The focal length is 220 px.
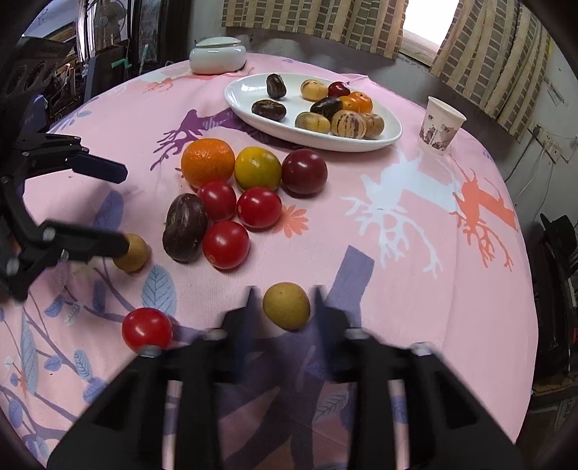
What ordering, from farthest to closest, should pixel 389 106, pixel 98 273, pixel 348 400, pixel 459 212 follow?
pixel 389 106
pixel 459 212
pixel 98 273
pixel 348 400

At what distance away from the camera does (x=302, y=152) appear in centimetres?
17.8

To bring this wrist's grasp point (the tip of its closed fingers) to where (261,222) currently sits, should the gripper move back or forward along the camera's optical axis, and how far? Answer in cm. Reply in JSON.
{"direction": "forward", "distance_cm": 2.3}

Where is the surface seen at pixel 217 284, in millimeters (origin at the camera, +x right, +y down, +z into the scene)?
(-44, 31, 136)

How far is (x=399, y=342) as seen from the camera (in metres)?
0.121

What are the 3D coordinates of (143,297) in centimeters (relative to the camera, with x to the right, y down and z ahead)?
(-9.5, 4.0, 12.2)

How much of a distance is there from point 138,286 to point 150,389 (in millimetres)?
98

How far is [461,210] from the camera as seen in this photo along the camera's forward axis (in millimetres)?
204

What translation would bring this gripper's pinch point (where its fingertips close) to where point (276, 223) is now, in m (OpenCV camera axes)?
(-0.008, -0.046, 0.040)

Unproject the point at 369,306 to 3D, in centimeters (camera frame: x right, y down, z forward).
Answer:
(5.6, 4.8, 13.7)

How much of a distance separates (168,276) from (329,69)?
110.6 cm

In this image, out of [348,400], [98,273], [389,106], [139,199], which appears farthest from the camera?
[389,106]

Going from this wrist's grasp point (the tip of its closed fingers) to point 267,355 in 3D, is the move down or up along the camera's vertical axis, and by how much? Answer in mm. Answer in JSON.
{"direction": "down", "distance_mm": 32}

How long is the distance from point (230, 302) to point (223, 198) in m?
0.071

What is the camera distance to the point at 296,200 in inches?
7.35

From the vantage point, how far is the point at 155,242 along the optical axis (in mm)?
145

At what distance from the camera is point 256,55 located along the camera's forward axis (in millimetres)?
518

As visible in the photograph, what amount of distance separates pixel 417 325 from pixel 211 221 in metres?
0.166

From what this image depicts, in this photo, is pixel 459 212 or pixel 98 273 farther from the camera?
pixel 459 212

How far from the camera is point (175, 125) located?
0.787ft

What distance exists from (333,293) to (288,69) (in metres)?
0.515

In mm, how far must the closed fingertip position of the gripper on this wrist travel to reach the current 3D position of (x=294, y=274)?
21

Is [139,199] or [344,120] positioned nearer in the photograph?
[139,199]

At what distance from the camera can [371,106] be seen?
294 millimetres

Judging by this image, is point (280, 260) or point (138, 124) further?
point (138, 124)

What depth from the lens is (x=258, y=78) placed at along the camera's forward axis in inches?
12.08

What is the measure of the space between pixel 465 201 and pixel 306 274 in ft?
0.782
